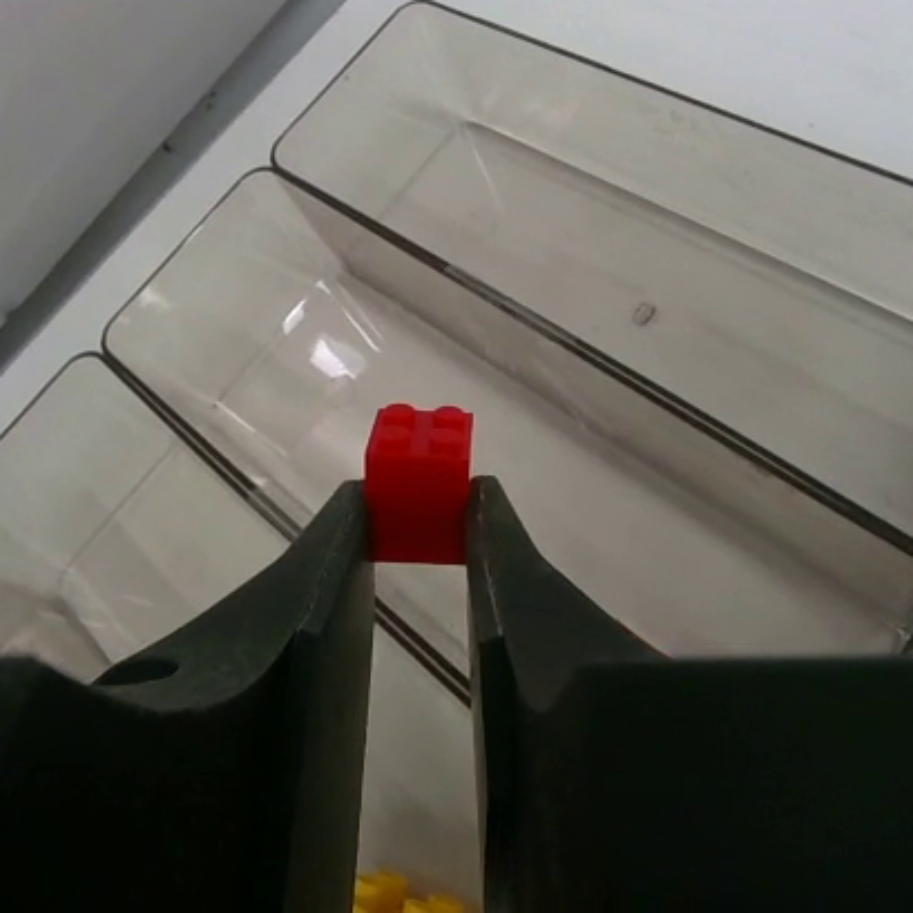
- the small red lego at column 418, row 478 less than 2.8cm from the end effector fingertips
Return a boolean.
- True
